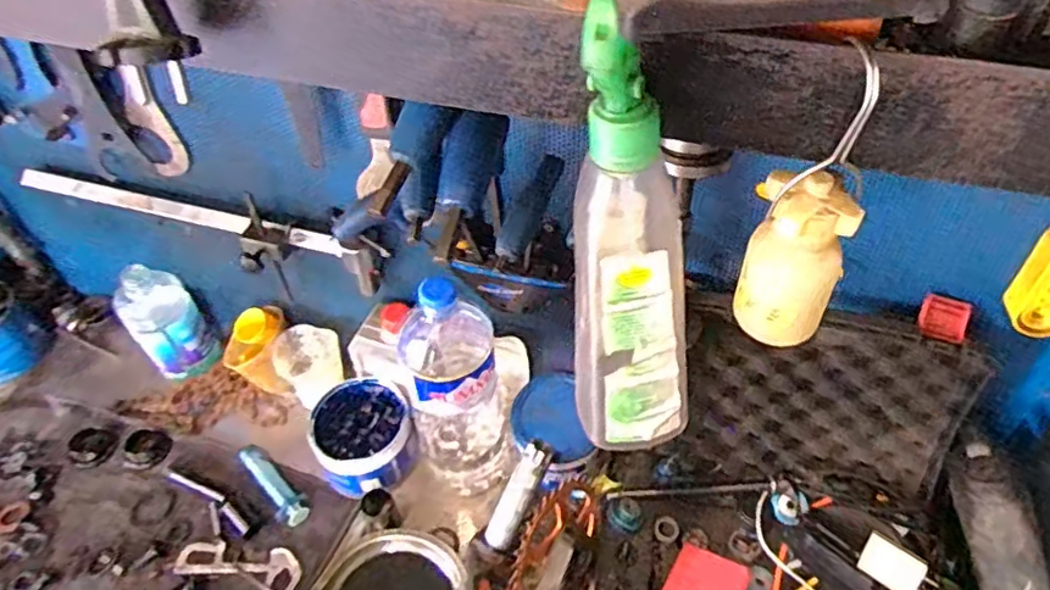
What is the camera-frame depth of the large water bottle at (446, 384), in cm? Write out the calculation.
Edge pixels: (435, 275), (468, 495)
True size across the view ≈ 22.4 cm
Size in the image = √((468 - 435)² + (495 - 275)²) = 222 px
Focal length ≈ 680 px
Distance = focal length × true size / size in the image = 680 × 22.4 / 222 = 68.6 cm
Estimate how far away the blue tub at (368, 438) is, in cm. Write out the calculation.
Edge pixels: (359, 378), (359, 498)
True size across the view ≈ 13.4 cm
Size in the image = 498 - 378 = 120 px
Distance = focal length × true size / size in the image = 680 × 13.4 / 120 = 75.9 cm
